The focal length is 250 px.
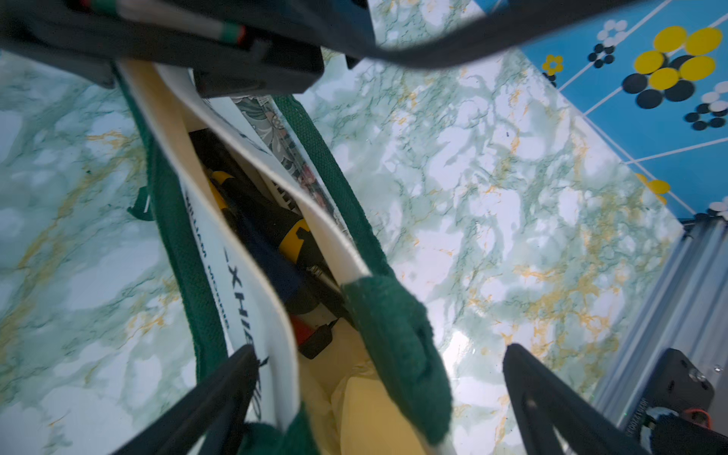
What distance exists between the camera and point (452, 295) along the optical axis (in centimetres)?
30.4

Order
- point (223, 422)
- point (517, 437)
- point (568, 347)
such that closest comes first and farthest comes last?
point (223, 422) → point (517, 437) → point (568, 347)

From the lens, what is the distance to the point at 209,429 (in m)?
0.079

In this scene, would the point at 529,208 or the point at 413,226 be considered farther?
the point at 529,208

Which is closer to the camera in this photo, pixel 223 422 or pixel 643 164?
pixel 223 422

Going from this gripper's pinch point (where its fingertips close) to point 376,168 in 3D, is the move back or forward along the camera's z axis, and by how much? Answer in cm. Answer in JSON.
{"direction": "forward", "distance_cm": 21.8}

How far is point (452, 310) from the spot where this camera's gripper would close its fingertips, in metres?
0.231

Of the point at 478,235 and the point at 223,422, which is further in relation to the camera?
the point at 478,235

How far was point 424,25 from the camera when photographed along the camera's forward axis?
1.199 ft

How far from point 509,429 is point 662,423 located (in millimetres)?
188

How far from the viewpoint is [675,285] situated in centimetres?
36.3

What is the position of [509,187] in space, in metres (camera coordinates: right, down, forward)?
(0.181, -0.034, 0.346)

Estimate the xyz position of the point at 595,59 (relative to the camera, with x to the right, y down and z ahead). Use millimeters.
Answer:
(334, -220, 387)

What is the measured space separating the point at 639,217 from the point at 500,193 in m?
0.235

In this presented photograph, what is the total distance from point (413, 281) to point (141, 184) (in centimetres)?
30.4

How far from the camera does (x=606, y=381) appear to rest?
1.056 feet

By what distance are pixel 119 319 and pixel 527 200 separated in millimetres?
470

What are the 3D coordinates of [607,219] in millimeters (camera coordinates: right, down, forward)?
(336, 9, 369)

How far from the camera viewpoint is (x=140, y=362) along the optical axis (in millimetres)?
233

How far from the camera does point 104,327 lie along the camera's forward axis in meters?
0.233

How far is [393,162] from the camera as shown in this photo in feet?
1.046

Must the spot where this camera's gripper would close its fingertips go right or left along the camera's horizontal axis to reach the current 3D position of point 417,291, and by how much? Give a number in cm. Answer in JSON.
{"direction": "right", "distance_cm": 4.8}

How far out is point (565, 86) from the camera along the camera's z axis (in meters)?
0.440

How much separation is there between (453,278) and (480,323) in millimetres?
58

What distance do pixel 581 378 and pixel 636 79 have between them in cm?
39.6

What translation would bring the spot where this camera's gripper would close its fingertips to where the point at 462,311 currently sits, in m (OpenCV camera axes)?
(0.102, 0.058, 0.207)

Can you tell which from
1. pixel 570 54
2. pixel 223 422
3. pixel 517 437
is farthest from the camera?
pixel 570 54
